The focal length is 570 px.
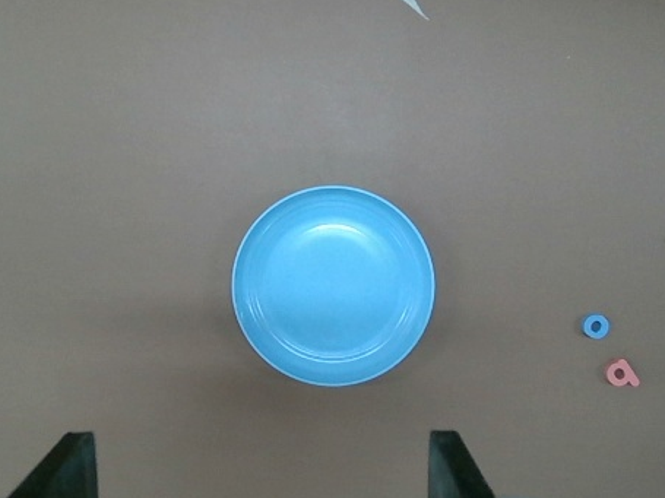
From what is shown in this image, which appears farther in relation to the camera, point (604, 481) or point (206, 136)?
point (604, 481)

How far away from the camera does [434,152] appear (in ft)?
1.861

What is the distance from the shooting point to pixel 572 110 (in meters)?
0.568

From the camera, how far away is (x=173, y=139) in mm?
557

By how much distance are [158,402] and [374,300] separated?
0.246m

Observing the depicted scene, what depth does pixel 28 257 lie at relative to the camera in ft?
1.846

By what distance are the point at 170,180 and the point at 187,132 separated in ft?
0.169

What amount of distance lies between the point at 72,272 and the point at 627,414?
585 millimetres

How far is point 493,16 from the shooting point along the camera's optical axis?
1.825ft

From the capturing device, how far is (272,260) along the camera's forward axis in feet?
1.858

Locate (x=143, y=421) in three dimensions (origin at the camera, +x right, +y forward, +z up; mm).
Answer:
(-196, 580, -178)

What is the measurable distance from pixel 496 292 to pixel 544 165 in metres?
0.135

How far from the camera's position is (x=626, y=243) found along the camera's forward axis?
58.2cm

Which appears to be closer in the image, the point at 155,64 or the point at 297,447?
the point at 155,64

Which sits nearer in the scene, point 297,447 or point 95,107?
point 95,107

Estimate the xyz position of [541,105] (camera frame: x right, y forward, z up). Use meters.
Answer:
(0.206, 0.566, 0.142)

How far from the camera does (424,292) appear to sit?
0.558 metres

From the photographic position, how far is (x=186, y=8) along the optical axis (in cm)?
54.5

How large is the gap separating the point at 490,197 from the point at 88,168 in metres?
0.405

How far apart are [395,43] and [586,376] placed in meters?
0.387

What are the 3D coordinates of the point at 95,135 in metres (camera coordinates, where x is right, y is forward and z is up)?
(-0.239, 0.554, 0.115)
